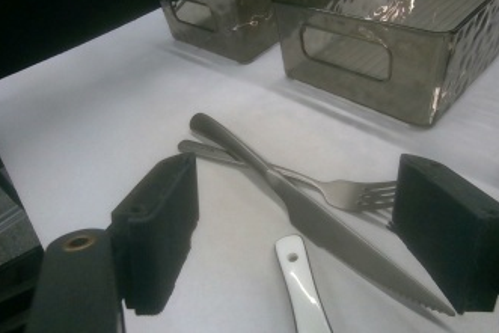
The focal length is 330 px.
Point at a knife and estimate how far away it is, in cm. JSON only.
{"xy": [326, 231], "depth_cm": 19.9}
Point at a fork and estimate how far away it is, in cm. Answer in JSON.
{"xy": [352, 196], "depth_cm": 21.3}
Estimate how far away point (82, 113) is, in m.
0.35
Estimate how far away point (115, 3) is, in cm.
100.9
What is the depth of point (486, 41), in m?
0.24
